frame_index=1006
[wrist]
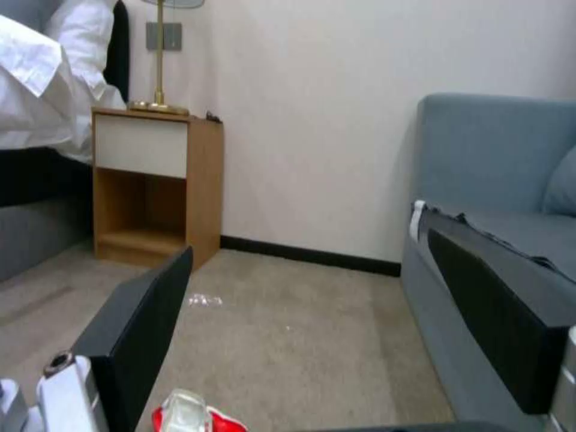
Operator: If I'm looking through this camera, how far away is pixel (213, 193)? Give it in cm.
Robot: 127.8 cm.
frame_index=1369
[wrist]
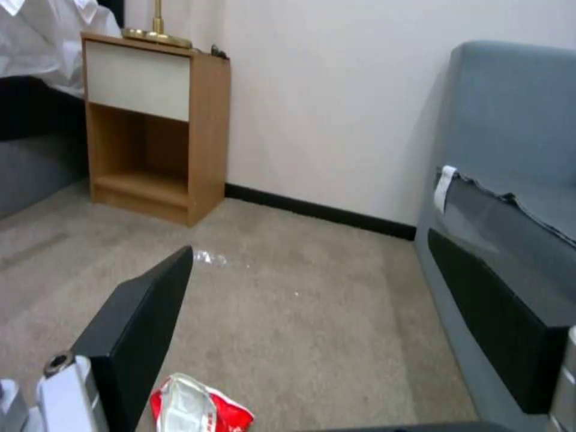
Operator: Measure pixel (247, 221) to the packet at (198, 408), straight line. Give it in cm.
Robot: 72.8 cm.
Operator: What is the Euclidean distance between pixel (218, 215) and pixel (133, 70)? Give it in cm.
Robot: 46.7 cm.
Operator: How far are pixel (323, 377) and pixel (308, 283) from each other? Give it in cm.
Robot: 28.7 cm.
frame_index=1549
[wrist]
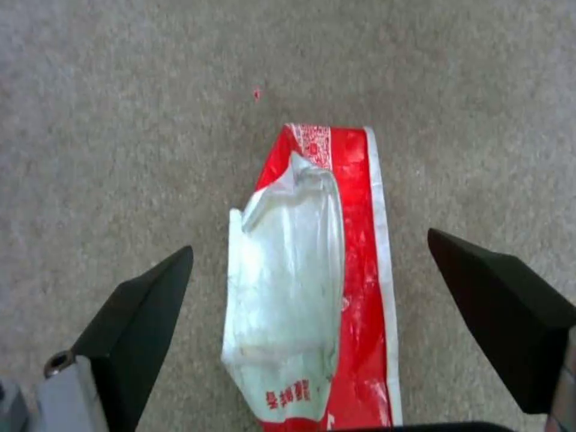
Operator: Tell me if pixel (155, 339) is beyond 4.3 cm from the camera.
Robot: Yes.
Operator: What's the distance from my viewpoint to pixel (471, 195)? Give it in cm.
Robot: 21.4 cm.
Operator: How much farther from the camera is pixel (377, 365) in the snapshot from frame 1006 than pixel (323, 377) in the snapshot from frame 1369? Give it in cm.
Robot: 15.8 cm.
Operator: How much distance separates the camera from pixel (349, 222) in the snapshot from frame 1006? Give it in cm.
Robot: 130.7 cm.
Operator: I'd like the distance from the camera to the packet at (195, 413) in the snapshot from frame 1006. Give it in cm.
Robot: 50.8 cm.
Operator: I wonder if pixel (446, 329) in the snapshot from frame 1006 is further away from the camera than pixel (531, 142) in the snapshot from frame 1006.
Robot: No.
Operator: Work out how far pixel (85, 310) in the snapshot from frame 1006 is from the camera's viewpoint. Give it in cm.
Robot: 83.9 cm.
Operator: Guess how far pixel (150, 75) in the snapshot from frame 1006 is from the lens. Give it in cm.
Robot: 138.2 cm.
